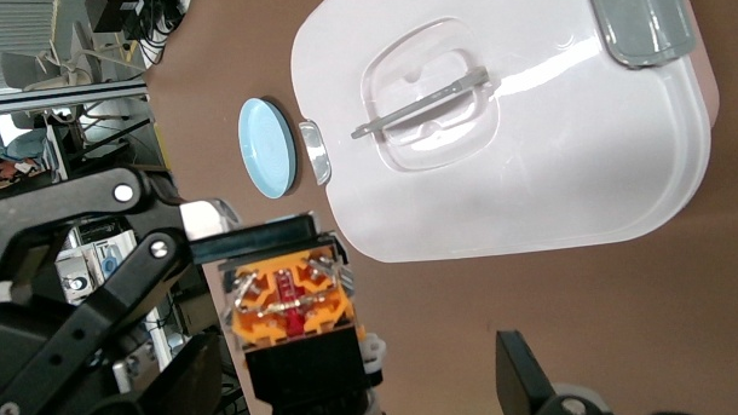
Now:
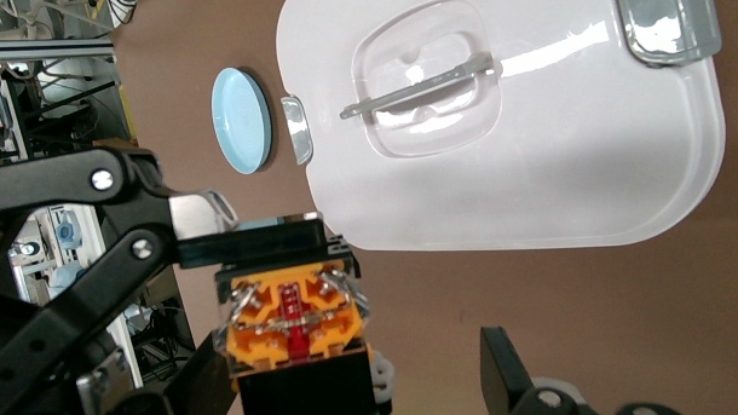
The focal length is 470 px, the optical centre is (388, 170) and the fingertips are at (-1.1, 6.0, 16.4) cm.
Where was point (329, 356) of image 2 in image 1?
[321, 332]
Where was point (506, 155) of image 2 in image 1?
[507, 162]
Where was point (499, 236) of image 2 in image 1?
[507, 240]
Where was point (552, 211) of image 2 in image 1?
[554, 212]
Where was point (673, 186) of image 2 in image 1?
[664, 181]
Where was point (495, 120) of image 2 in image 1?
[495, 130]
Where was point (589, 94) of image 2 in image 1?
[578, 99]
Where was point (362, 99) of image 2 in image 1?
[372, 119]
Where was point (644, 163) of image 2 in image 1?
[635, 161]
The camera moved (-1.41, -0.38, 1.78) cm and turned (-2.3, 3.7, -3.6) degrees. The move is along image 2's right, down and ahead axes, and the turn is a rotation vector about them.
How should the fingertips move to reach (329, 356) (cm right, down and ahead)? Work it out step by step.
Match in image 1: (321, 332)
Lens distortion: small
With the camera's turn undone = (321, 332) rotated by (2.3, -3.7, 3.6) degrees = (281, 308)
Disparity in x = 281 - 329 = -48 px
Pixels from centre = 281 - 388 = -107 px
Depth = (focal length * move right - pixels from centre * move ahead) / disparity = (470 * (-1.41) - (-107) * 1.78) / (-48) = (-662.7 - (-190.46)) / (-48) = -472.24 / (-48) = 9.8 cm
Right of the camera = (x - centre x) * depth / focal length = (329 - 388) * 9.8 / 470 = -1.2 cm
Down from the camera = (y - centre y) * depth / focal length = (356 - 170) * 9.8 / 470 = 3.9 cm
From the fingertips = (right, down, depth) - fingertips = (-1.2, 3.9, 9.8) - (-1.1, 6.0, 16.4) = (-0.1, -2.1, -6.6) cm
Would the fingertips close on that exact spot? no
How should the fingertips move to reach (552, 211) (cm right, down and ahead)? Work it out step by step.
Match in image 1: (554, 212)
Lens distortion: small
With the camera's turn undone = (554, 212) rotated by (2.3, -3.7, 3.6) degrees = (518, 202)
Disparity in x = 518 - 552 = -34 px
Pixels from centre = 518 - 388 = 130 px
Depth = (focal length * move right - pixels from centre * move ahead) / disparity = (470 * (-1.41) - 130 * 1.78) / (-34) = (-662.7 - 231.4) / (-34) = -894.1 / (-34) = 26.3 cm
Right of the camera = (x - centre x) * depth / focal length = (552 - 388) * 26.3 / 470 = 9.2 cm
Down from the camera = (y - centre y) * depth / focal length = (211 - 170) * 26.3 / 470 = 2.3 cm
From the fingertips = (right, down, depth) - fingertips = (9.2, 2.3, 26.3) - (-1.1, 6.0, 16.4) = (10.3, -3.7, 9.9) cm
Would the fingertips close on that exact spot? no
